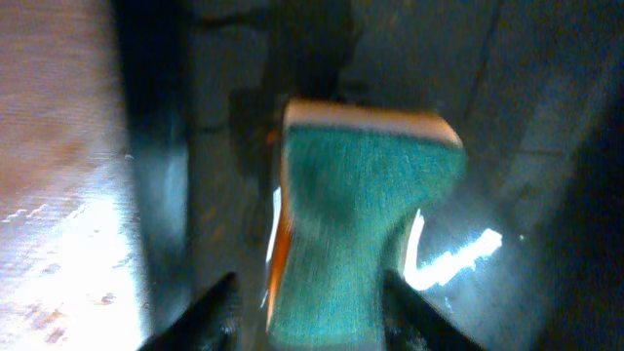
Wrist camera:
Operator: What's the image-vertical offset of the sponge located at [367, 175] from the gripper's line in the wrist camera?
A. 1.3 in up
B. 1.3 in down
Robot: A
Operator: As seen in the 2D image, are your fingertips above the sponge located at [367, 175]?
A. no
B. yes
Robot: A
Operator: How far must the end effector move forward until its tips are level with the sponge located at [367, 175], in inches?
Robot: 0.4 in.
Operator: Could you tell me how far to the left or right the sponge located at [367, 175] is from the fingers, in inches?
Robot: 0.6 in right.
